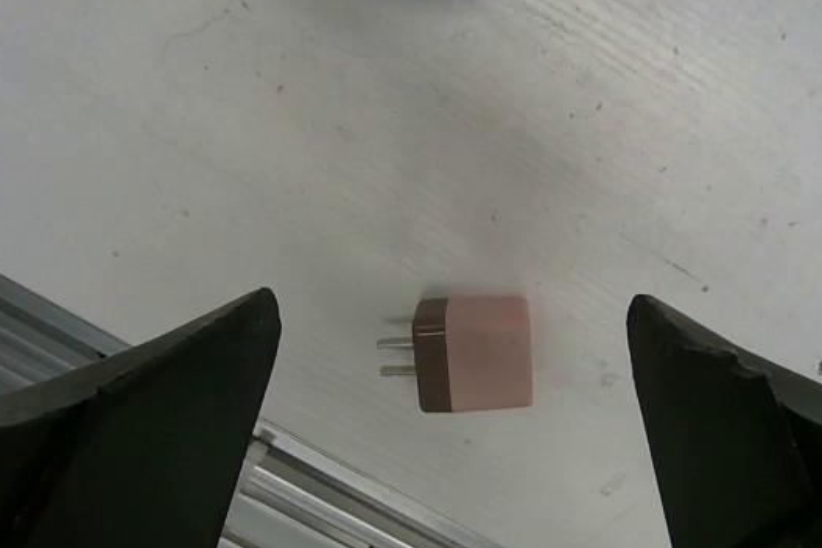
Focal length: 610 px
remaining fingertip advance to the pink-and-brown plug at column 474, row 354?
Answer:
1.2 inches
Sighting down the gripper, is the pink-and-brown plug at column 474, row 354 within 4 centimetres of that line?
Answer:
no
